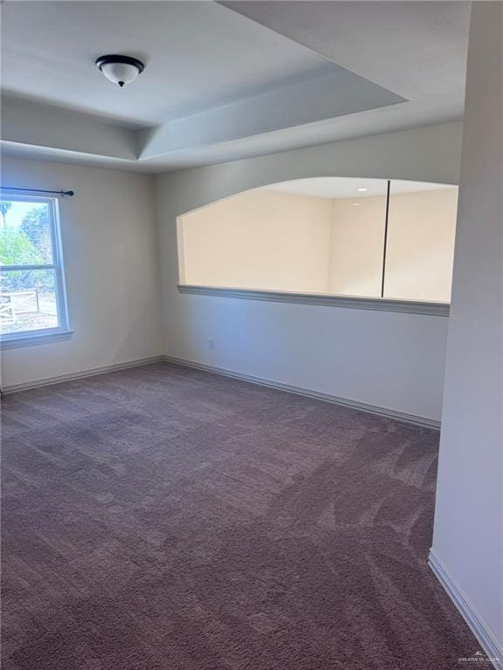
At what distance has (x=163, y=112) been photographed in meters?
3.72

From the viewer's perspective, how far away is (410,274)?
27.3ft

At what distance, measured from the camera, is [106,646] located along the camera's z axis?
163 cm

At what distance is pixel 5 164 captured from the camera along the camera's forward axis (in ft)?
13.8

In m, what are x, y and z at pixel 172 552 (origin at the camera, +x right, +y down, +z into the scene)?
(-0.38, 1.05, 2.12)

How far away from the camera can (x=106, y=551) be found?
214 cm

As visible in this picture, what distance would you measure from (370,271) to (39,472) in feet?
24.5

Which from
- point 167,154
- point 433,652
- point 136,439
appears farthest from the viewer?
point 167,154

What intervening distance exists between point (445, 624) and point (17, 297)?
448 centimetres

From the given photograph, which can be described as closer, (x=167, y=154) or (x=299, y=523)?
(x=299, y=523)

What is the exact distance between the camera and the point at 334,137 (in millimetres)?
3500

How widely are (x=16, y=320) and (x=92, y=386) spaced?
102 centimetres

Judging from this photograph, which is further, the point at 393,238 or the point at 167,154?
the point at 393,238

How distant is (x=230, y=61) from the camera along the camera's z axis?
2672mm

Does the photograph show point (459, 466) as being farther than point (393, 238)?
No

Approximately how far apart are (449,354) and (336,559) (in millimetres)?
1081

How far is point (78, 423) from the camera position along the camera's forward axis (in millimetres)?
3717

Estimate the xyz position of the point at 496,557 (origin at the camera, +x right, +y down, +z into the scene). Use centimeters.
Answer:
(83, 76, 149)

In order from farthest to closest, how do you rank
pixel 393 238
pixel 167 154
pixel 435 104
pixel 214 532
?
1. pixel 393 238
2. pixel 167 154
3. pixel 435 104
4. pixel 214 532

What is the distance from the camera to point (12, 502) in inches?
102

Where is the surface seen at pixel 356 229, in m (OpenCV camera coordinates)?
(2.09, -2.11, 8.73)

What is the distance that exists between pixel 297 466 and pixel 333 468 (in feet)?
0.77

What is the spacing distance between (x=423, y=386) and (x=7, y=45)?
11.7ft
